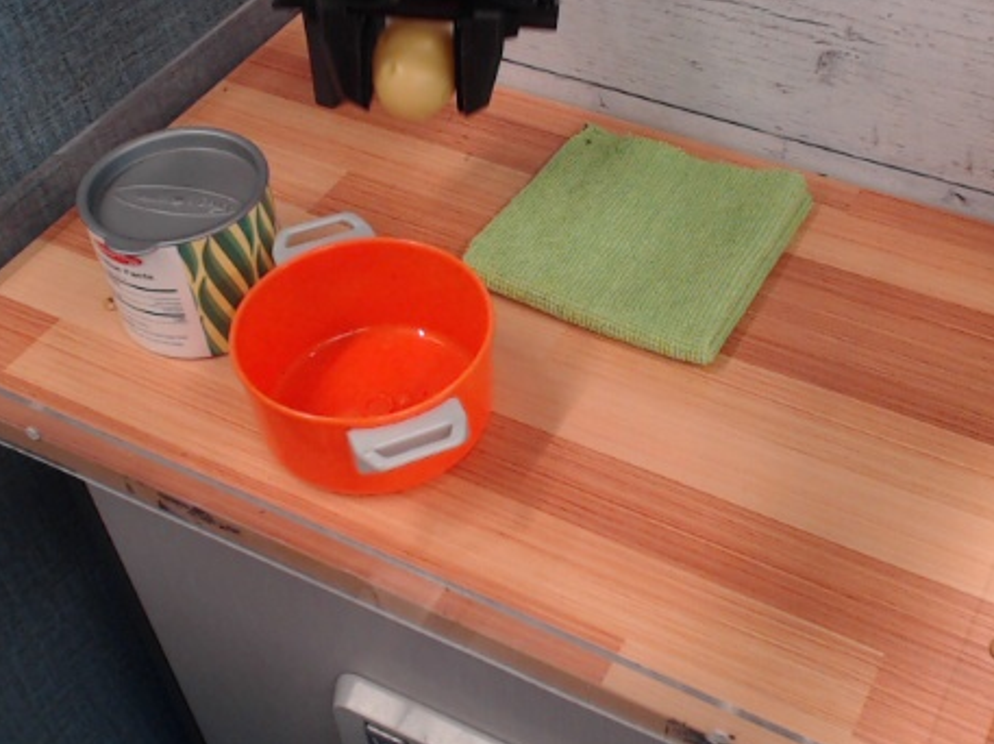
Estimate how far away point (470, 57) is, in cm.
46.9
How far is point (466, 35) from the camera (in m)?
0.460
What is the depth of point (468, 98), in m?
0.487
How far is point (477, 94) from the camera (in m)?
0.485
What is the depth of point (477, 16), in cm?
45.4
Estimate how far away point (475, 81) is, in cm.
47.9
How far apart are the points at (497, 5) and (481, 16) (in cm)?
0.7
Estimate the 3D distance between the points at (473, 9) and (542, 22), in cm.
2.6
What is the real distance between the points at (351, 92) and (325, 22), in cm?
3.5
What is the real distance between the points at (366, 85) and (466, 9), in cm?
5.3
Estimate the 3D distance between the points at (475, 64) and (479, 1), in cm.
2.5
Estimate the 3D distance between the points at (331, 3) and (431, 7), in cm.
3.5
